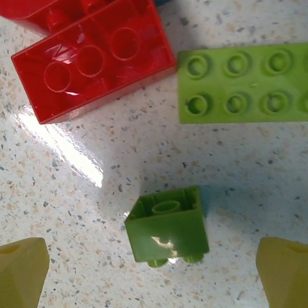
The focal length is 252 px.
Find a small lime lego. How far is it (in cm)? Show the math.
Location: (167, 225)
Edges: (128, 234), (202, 222)
Apparent span = √((202 − 128)² + (234 − 222)²) = 75 px
True span ≈ 3.0 cm
Depth = focal length × true span ÷ apparent span = 252 × 3.0 ÷ 75 = 10.1 cm
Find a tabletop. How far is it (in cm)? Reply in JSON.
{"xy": [5, 193], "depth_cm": 14.5}
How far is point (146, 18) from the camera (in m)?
0.10
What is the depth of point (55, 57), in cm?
11.1
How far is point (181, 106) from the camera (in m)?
0.11
